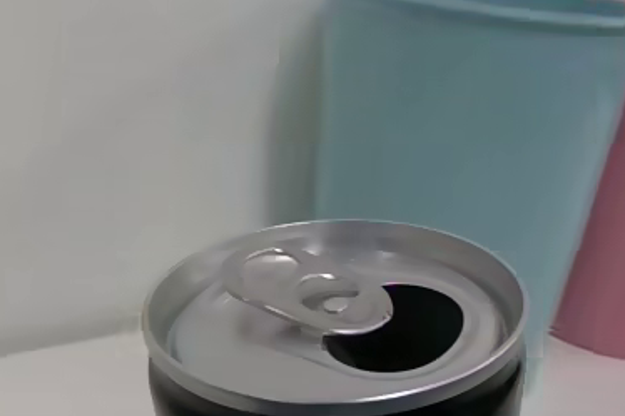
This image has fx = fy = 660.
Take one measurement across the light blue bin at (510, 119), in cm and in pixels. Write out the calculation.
Real span ~ 14.5 cm
Edge pixels: (322, 92), (596, 186)
Span in the image = sqrt((596 - 322)**2 + (186 - 92)**2) = 290 px
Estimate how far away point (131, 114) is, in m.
0.363
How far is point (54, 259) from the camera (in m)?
0.382
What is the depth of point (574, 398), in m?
0.417
